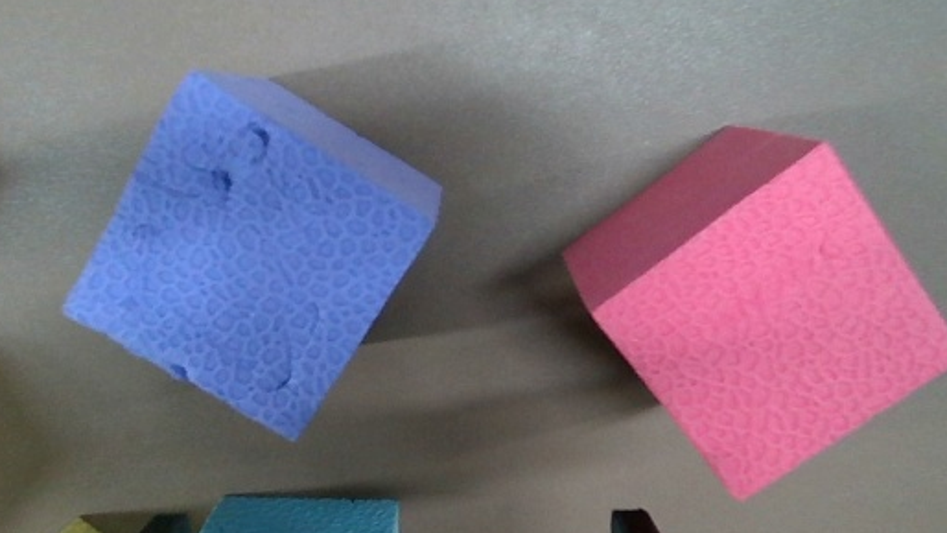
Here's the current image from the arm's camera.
Query: Is the pink cube at 750,286 neither right of the centre nor in the exact middle of the photo?
Result: No.
Query: Is there more horizontal room between the blue cube at 255,249 and the left edge of the photo than between it and the right edge?
Result: No.
Query: Passing an item from the spot of the blue cube at 255,249 to the spot of the pink cube at 750,286, which image direction does it move: left or right?
Result: Right.
